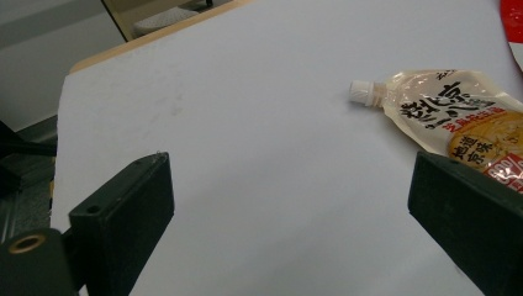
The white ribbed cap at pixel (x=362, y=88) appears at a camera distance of 213 mm.
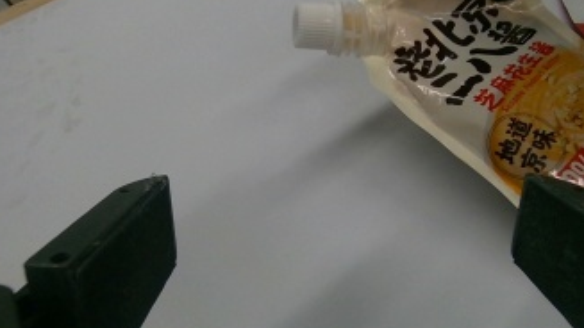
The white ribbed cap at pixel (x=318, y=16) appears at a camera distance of 146 mm.
